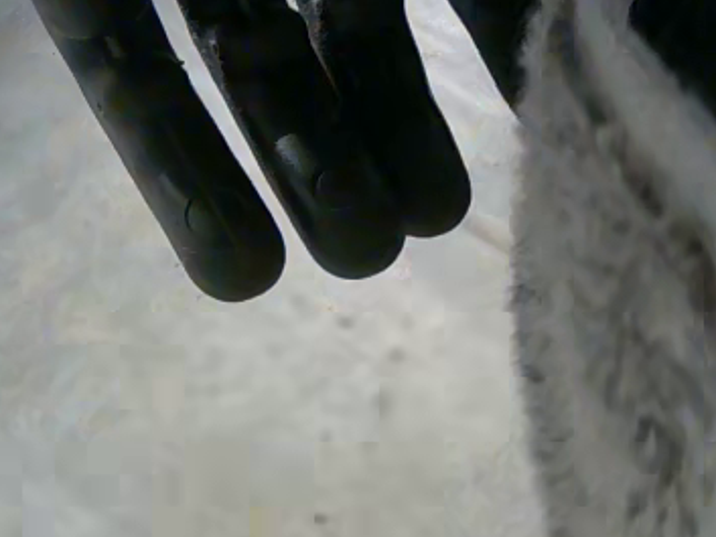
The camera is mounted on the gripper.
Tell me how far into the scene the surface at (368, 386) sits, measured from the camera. 66.2 centimeters
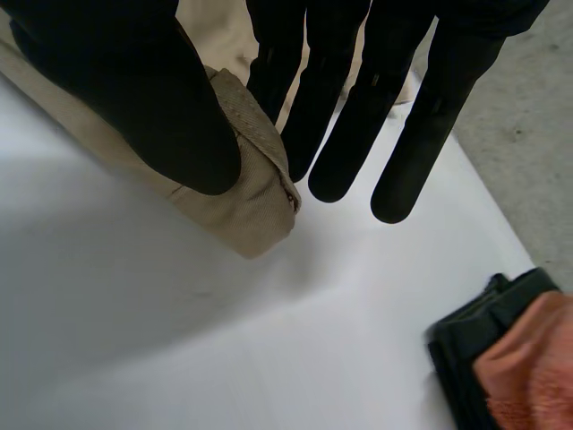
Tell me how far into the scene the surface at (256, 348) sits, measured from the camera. 13.6 centimeters
